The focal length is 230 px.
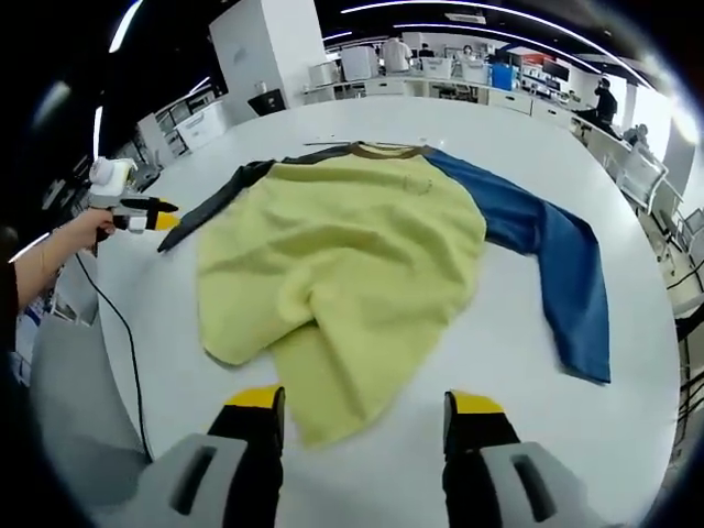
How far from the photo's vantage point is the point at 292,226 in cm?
24.2

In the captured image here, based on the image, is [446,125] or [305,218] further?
[446,125]

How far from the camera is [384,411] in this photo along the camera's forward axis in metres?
0.125

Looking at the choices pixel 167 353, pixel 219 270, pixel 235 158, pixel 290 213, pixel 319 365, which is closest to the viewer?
pixel 319 365

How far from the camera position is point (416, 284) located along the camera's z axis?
0.176m

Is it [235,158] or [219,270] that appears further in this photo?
[235,158]

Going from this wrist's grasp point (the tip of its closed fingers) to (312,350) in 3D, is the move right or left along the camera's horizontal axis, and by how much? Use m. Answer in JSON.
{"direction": "left", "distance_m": 0.045}

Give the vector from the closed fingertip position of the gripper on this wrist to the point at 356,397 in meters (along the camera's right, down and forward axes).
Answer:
(-0.014, 0.017, 0.005)

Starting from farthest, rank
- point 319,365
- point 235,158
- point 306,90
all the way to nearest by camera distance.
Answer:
point 306,90, point 235,158, point 319,365

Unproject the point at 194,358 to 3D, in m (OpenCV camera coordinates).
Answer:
(-0.154, 0.070, 0.165)

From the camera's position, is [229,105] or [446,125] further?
[229,105]

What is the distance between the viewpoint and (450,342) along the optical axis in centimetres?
14.5

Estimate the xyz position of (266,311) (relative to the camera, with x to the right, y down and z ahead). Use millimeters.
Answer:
(-79, 25, 182)

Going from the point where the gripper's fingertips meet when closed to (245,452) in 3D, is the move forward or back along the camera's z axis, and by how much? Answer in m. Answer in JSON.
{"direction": "back", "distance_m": 0.076}

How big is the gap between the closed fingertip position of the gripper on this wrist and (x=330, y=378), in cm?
3.6

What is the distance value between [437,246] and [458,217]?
52mm

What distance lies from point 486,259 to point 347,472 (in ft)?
0.639

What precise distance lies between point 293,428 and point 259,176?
373 millimetres

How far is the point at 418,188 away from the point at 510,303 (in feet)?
0.553

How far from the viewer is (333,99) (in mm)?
2381

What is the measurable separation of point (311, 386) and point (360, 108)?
80.4 cm

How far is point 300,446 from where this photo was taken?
0.117 meters

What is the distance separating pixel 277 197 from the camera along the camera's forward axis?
11.67 inches

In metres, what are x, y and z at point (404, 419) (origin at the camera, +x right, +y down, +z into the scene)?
(0.026, 0.083, 0.121)

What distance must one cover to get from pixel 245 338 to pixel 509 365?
0.200 metres

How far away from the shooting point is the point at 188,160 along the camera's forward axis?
2.637 ft

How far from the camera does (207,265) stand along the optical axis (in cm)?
23.6
